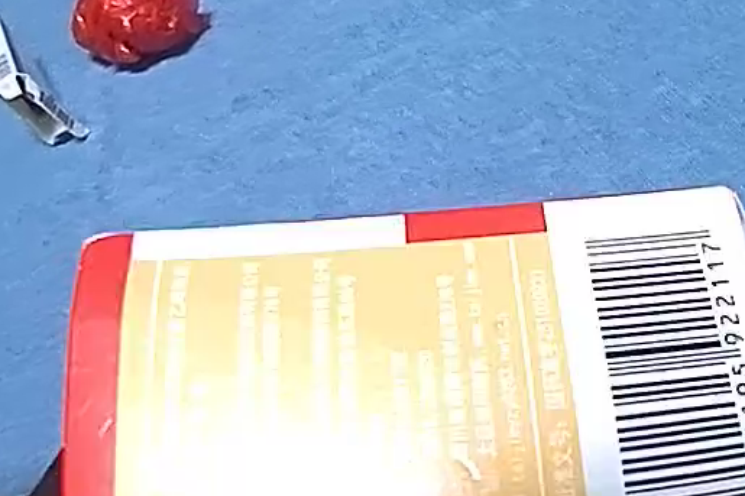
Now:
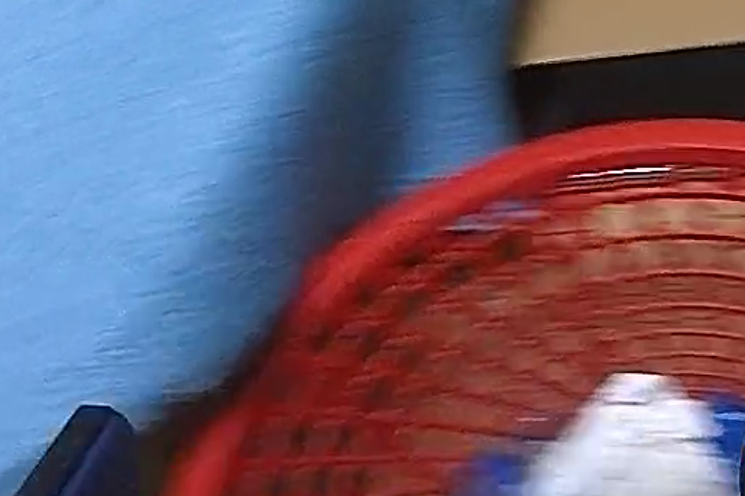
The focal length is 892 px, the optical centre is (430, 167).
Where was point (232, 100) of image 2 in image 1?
out of view
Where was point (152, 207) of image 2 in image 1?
out of view
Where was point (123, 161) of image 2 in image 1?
out of view
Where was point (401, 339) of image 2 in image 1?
out of view
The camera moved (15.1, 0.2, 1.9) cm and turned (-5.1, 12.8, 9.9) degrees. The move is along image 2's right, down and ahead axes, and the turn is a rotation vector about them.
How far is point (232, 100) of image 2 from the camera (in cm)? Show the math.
In image 1: out of view, so can't triangulate
Depth: about 23.0 cm
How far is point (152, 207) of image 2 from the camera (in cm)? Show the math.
In image 1: out of view, so can't triangulate
Depth: about 21.5 cm
